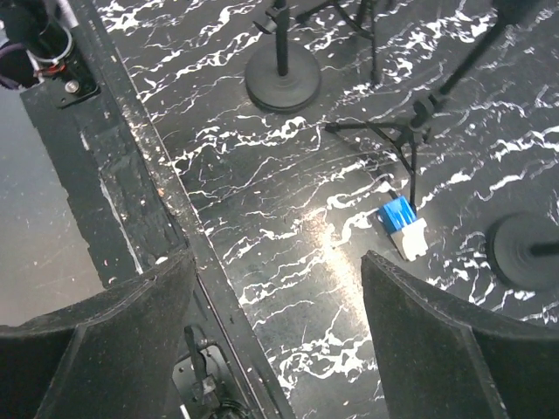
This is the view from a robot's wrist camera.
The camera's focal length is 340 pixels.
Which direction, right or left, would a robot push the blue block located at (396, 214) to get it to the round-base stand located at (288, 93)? left
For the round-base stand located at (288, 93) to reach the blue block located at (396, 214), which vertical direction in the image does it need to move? down
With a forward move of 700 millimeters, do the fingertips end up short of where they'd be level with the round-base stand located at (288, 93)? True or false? false
